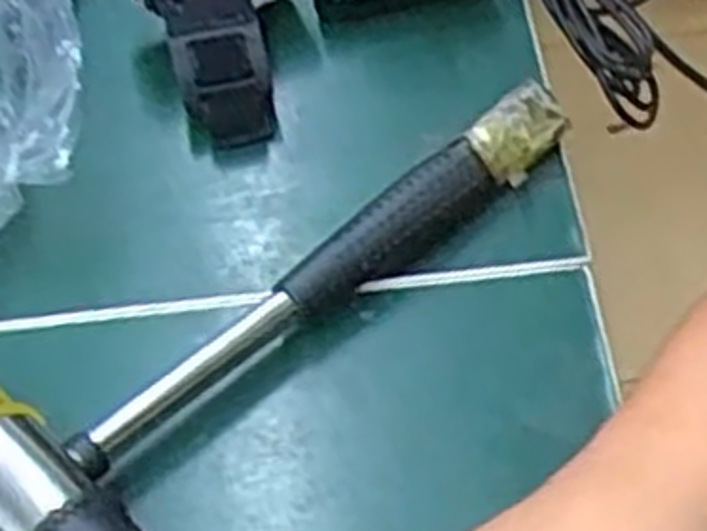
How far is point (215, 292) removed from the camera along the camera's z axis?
46.1 cm

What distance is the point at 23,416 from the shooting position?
40.3 cm

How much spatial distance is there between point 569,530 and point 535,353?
156 millimetres

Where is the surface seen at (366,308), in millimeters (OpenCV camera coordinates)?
(5, 15, 451)

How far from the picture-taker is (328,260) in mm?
439

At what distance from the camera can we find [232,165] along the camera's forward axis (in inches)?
19.95

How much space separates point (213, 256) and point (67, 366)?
0.063 m

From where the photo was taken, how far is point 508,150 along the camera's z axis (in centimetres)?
46.9

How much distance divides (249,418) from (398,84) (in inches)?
6.38

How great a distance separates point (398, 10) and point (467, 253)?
0.131 m

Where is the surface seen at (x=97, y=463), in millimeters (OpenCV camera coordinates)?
(-78, 61, 403)

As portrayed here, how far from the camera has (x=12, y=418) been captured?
398 millimetres

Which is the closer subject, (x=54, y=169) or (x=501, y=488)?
(x=501, y=488)

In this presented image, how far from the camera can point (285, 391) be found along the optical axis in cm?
43.5

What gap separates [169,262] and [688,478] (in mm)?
234

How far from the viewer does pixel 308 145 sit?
49.8 cm

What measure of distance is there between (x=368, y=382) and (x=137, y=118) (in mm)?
155

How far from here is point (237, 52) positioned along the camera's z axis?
1.638 ft

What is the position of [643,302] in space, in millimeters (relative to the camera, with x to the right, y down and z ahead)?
(308, 39, 1328)
